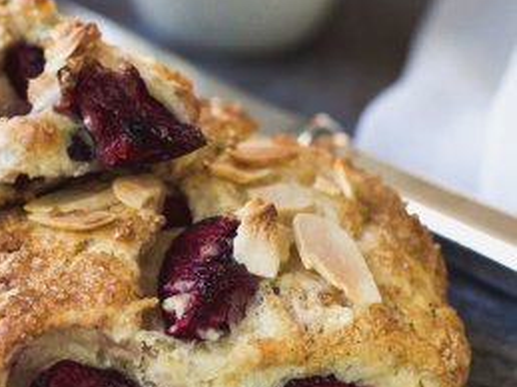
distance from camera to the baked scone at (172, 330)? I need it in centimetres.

It's about 41.9 centimeters away.

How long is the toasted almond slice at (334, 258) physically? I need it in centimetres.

I'd guess 1.9 centimeters.

